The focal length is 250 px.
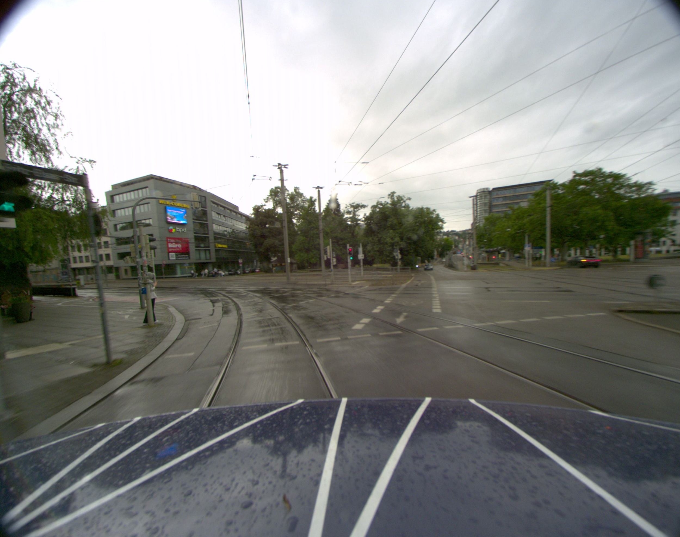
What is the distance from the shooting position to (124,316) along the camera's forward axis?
11083 mm

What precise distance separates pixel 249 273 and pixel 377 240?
25596 millimetres

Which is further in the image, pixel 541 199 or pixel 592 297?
pixel 541 199

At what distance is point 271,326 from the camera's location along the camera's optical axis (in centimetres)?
762

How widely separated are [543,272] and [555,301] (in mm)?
22527

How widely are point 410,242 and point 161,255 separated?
47.1 metres

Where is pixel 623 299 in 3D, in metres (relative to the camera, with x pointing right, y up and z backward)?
(10.97, -1.21, -9.33)

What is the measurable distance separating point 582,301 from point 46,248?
1263 inches

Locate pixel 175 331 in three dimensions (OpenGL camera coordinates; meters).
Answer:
(-5.05, -1.94, -7.69)

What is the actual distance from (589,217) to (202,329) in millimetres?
47686

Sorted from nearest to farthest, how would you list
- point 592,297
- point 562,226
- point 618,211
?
point 592,297
point 618,211
point 562,226

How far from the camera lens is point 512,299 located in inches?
422

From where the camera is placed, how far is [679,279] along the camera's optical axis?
15.7 metres

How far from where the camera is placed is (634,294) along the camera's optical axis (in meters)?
10.3

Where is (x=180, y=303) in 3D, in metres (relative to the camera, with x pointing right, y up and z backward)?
(-9.34, -2.07, -14.67)

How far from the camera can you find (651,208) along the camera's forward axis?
32049 millimetres

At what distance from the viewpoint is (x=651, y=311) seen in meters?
6.37

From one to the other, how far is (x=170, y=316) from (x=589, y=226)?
163ft

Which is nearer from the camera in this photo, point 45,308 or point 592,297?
point 592,297

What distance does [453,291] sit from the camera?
553 inches

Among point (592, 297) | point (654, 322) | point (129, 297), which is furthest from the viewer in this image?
point (129, 297)

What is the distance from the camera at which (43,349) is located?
620 cm
